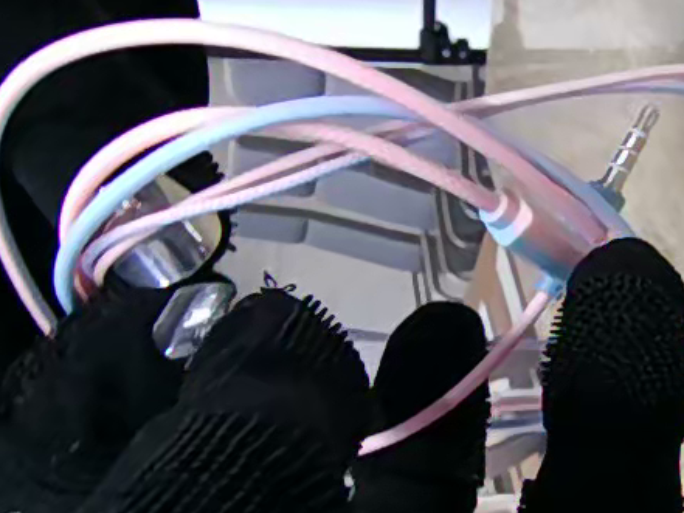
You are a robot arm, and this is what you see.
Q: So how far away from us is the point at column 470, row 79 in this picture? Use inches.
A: Approximately 37.2 in
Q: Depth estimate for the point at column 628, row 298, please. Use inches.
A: Approximately 4.3 in
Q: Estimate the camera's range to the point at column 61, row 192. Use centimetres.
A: Approximately 12.2 cm
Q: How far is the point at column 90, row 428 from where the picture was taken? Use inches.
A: Approximately 4.7 in
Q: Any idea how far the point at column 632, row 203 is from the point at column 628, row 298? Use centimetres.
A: Approximately 36.5 cm
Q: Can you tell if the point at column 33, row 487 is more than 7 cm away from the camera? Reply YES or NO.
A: YES
